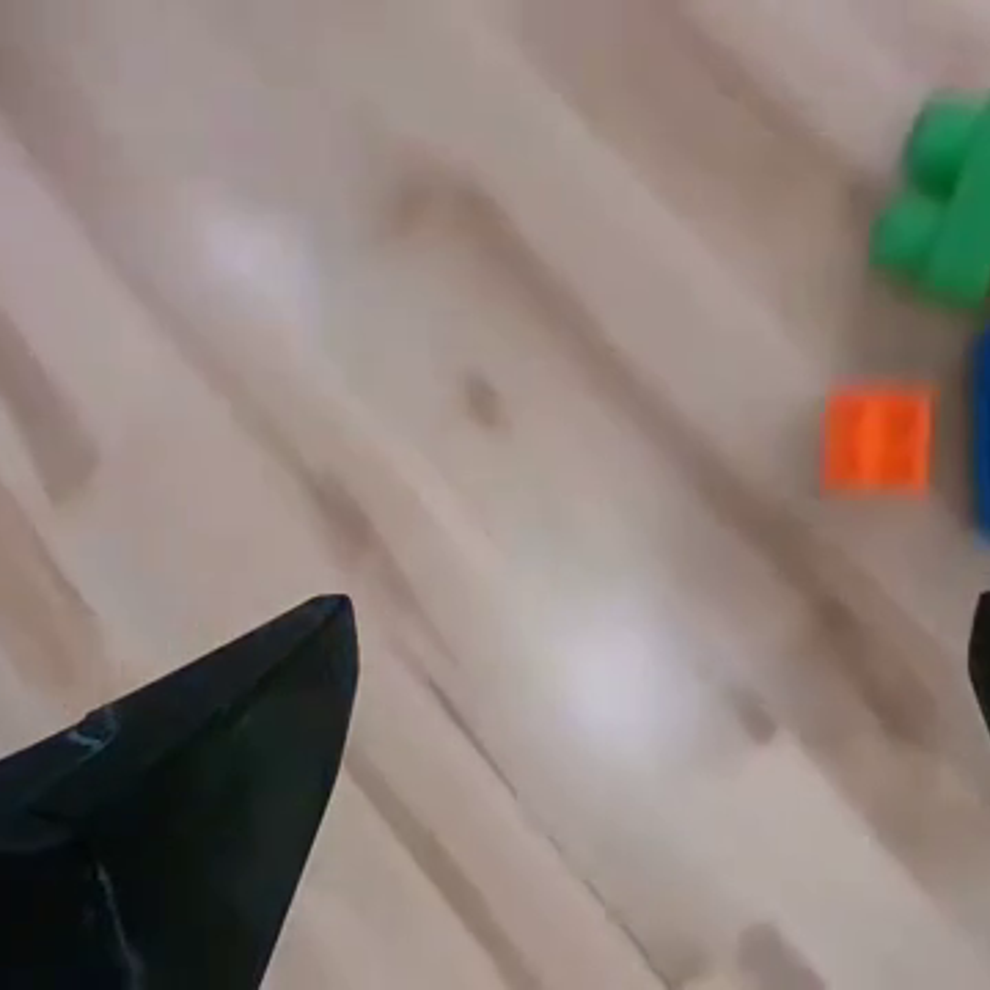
To come at the green block @ (974, 149) from its side facing away from the gripper, should you approach it from its right or left, in the camera's view? right
A graduated filter darkens the photo progressively toward its top edge. Which of the orange block @ (875, 416) or the green block @ (974, 149) gets darkened more? the green block
Sweeping a ruler's edge bottom-to-top across the picture, which object does it meet first, the orange block @ (875, 416) or the green block @ (974, 149)? the orange block
During a right-to-left gripper sweep in the camera's view, is the orange block @ (875, 416) reached before or after the gripper's present spot? before
